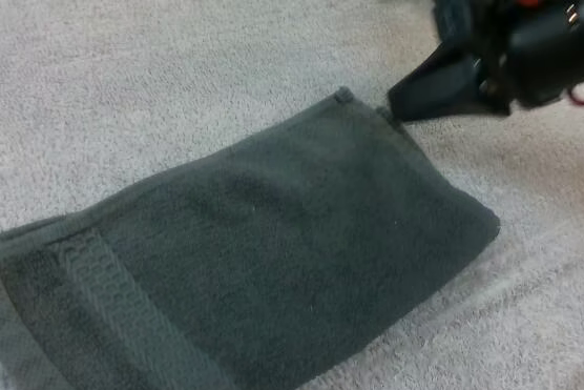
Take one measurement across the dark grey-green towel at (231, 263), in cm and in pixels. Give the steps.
Actual size ≈ 14.3 cm
Endpoints: (172, 170), (306, 381)
Size in pixels = sqrt((306 - 172)^2 + (381 - 170)^2) = 250 px
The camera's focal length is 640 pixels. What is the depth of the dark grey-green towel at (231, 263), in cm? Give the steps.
Depth = focal length * actual size / size in pixels = 640 * 14.3 / 250 = 36.6 cm
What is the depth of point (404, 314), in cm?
38.9
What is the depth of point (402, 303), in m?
0.392
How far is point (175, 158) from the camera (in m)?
0.376
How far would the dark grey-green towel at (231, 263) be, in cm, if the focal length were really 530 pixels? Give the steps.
Depth = focal length * actual size / size in pixels = 530 * 14.3 / 250 = 30.3 cm
